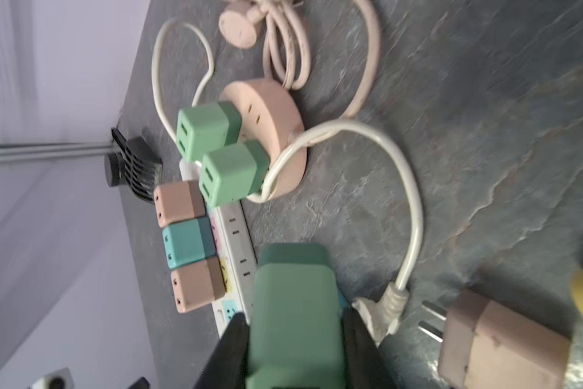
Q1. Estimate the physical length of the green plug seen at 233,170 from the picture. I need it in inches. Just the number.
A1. 2.2

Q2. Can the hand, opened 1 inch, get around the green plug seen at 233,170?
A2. no

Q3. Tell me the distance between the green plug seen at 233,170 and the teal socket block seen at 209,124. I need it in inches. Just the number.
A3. 1.8

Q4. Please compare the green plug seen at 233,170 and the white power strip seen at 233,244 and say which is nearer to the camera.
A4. green plug

